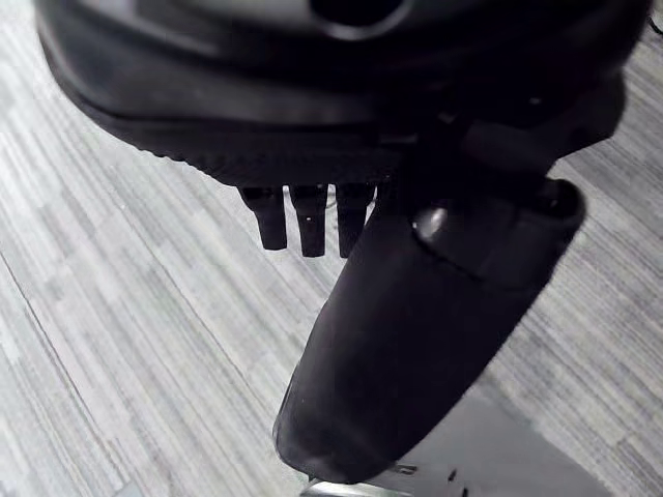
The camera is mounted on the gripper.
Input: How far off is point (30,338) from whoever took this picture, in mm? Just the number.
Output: 730
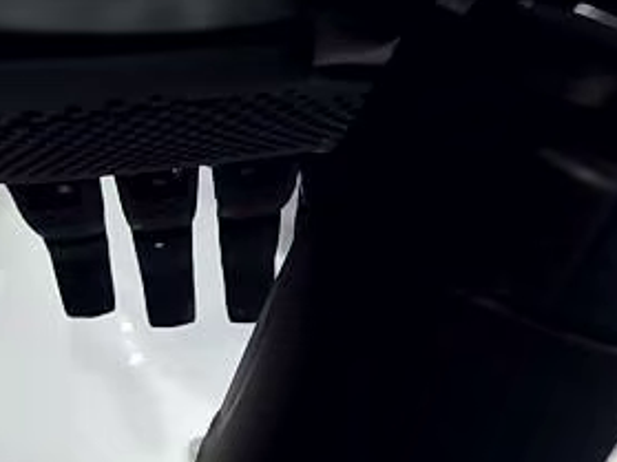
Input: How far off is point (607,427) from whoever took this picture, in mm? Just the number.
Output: 57
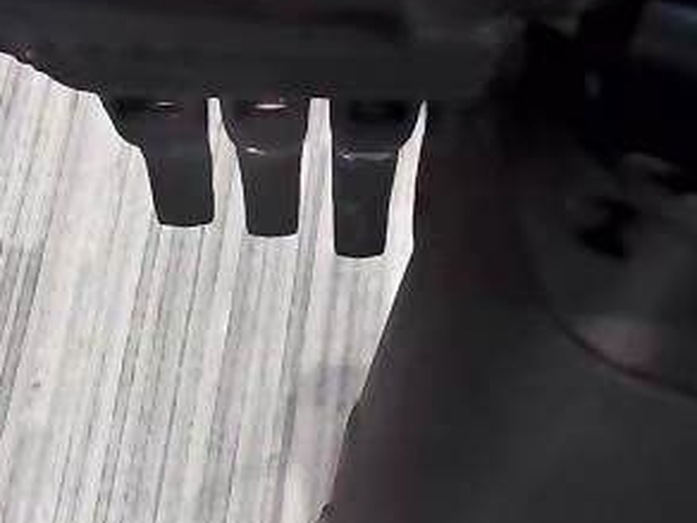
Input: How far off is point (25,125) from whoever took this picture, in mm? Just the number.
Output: 648
